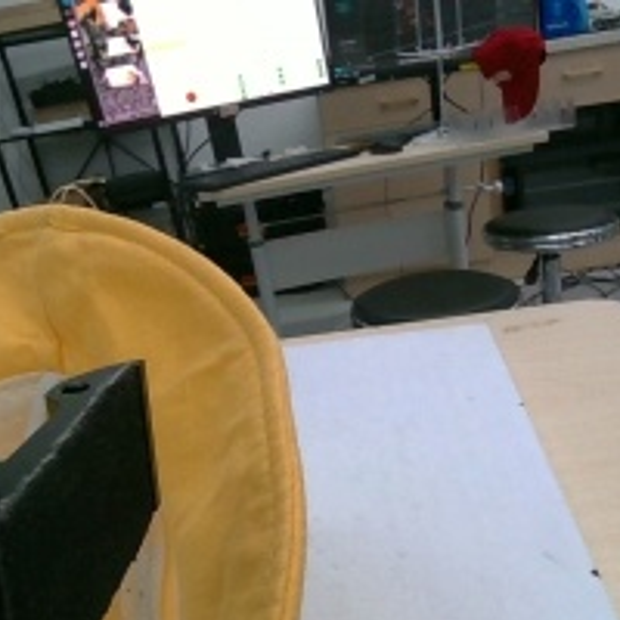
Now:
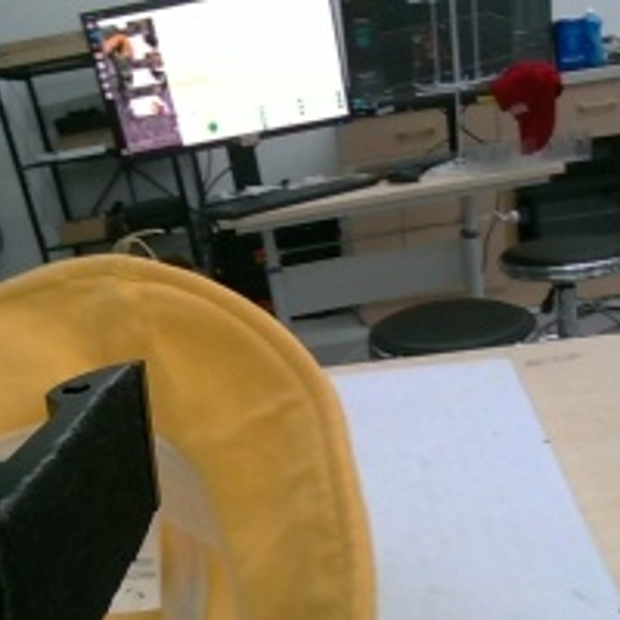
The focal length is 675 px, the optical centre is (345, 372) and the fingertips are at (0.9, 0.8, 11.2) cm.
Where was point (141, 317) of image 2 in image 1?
[80, 270]
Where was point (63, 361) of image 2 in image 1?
[3, 319]
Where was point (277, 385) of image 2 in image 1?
[219, 336]
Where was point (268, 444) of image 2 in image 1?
[208, 397]
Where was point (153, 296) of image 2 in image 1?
[92, 246]
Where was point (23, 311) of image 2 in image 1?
out of view
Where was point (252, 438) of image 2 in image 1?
[193, 392]
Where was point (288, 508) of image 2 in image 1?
[225, 462]
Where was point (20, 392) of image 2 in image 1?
out of view
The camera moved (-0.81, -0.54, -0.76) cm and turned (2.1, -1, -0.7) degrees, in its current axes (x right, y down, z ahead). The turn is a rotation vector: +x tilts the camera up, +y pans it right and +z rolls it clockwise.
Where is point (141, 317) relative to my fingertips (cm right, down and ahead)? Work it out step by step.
Match in image 1: (80, 270)
Lens distortion: small
With the camera's turn undone = (80, 270) rotated by (-2.1, 1, 0.7) degrees = (96, 293)
Disparity in x = 96 - 141 = -45 px
Pixels from centre = 96 - 345 = -249 px
Depth = (focal length * move right - pixels from centre * move ahead) / disparity = (675 * (-0.81) - (-249) * (-0.76)) / (-45) = (-546.75 - 189.24) / (-45) = -735.99 / (-45) = 16.4 cm
Right of the camera = (x - centre x) * depth / focal length = (141 - 345) * 16.4 / 675 = -5.0 cm
Down from the camera = (y - centre y) * depth / focal length = (317 - 372) * 16.4 / 675 = -1.3 cm
Offset = (right, down, depth) - fingertips = (-5.0, -1.3, 16.4) - (0.9, 0.8, 11.2) = (-5.9, -2.1, 5.2) cm
Would the fingertips close on that exact spot? no
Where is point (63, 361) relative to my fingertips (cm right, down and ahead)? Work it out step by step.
Match in image 1: (3, 319)
Lens distortion: small
With the camera's turn undone = (3, 319) rotated by (-2.1, 1, 0.7) degrees = (19, 340)
Disparity in x = 19 - 63 = -44 px
Pixels from centre = 19 - 345 = -326 px
Depth = (focal length * move right - pixels from centre * move ahead) / disparity = (675 * (-0.81) - (-326) * (-0.76)) / (-44) = (-546.75 - 247.76) / (-44) = -794.51 / (-44) = 18.1 cm
Right of the camera = (x - centre x) * depth / focal length = (63 - 345) * 18.1 / 675 = -7.6 cm
Down from the camera = (y - centre y) * depth / focal length = (361 - 372) * 18.1 / 675 = -0.3 cm
Offset = (right, down, depth) - fingertips = (-7.6, -0.3, 18.1) - (0.9, 0.8, 11.2) = (-8.5, -1.1, 6.9) cm
Would the fingertips close on that exact spot? no
